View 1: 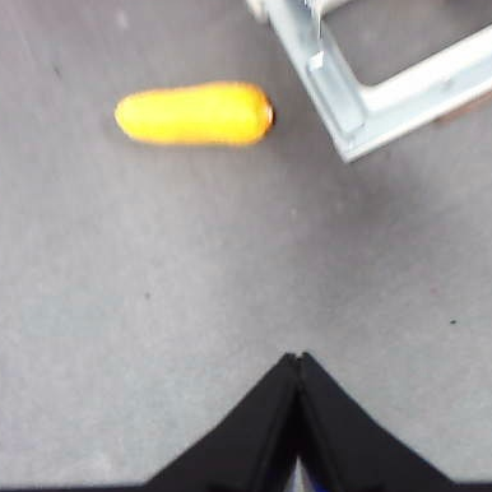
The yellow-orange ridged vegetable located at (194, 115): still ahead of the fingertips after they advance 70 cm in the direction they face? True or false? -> False.
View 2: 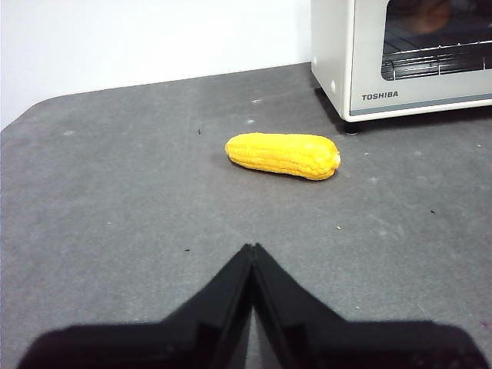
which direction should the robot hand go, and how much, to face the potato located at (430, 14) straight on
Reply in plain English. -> Just 17.9 cm to the right and 10.8 cm up.
